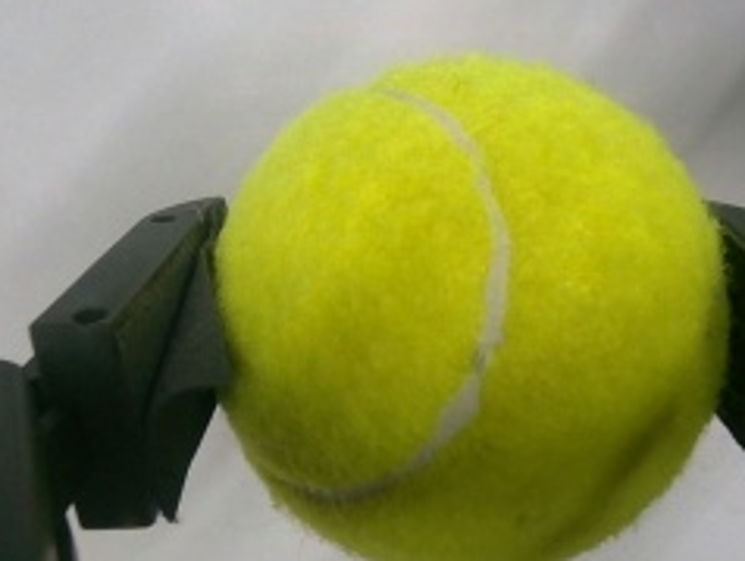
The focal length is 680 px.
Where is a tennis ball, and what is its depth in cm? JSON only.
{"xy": [471, 289], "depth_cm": 7.1}
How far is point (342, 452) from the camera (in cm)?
7.6
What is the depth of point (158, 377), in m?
0.080
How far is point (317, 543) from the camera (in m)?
0.179
